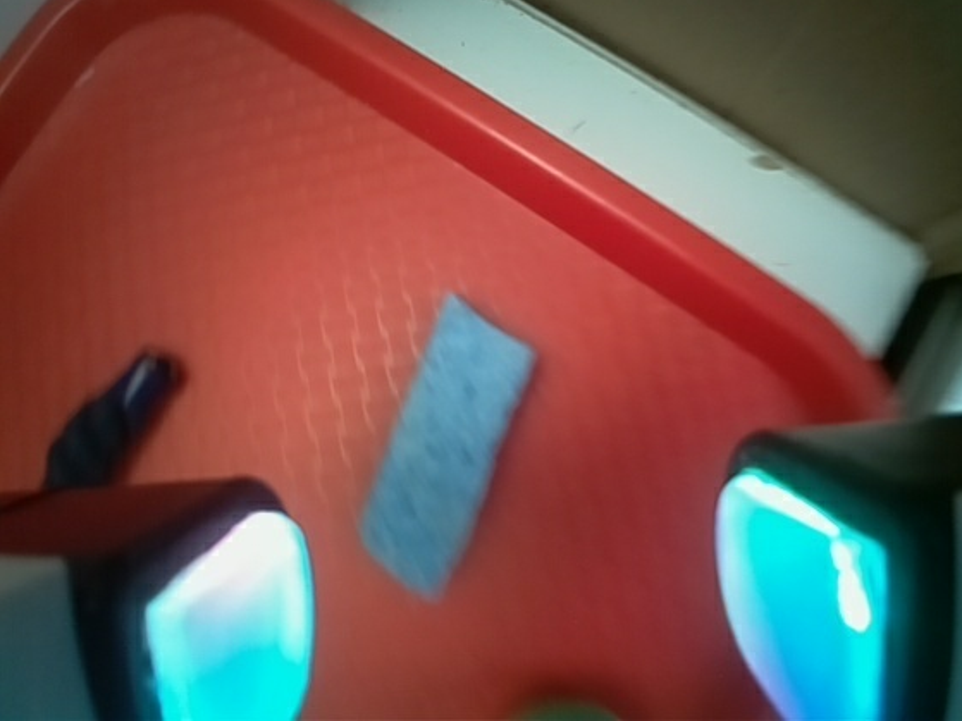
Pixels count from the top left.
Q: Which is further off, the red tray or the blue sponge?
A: red tray
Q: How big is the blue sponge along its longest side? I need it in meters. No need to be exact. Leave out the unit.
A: 0.06
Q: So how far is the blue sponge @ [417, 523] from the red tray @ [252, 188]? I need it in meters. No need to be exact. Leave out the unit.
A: 0.11
